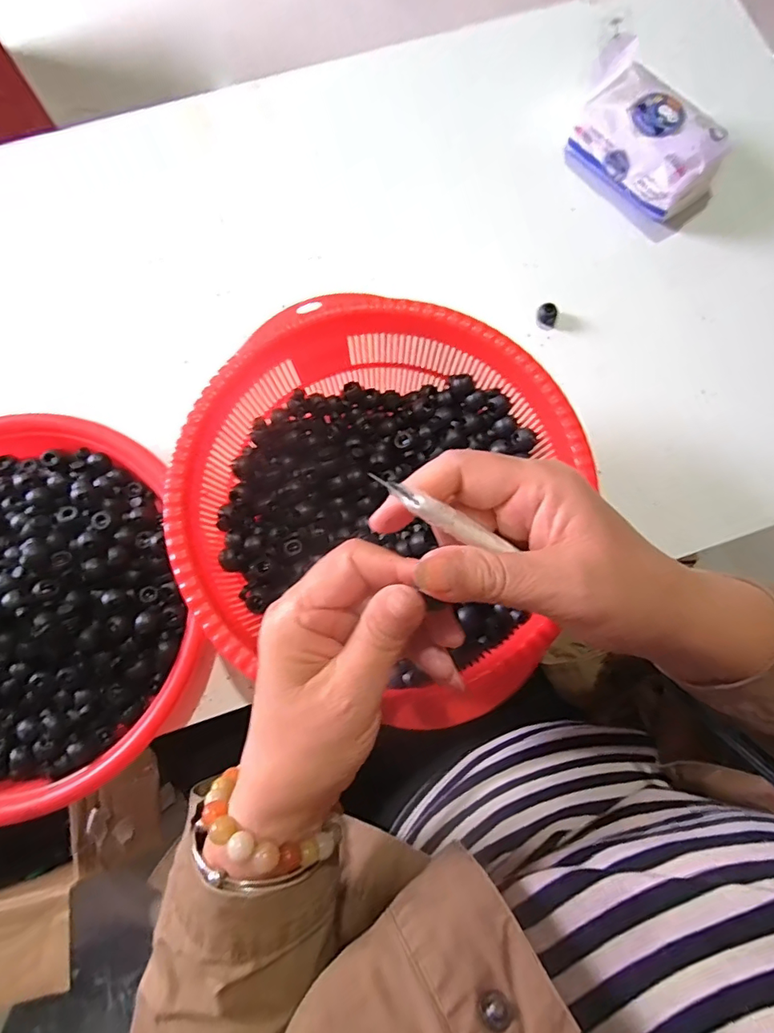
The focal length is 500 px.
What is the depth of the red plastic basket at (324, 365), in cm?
31.9
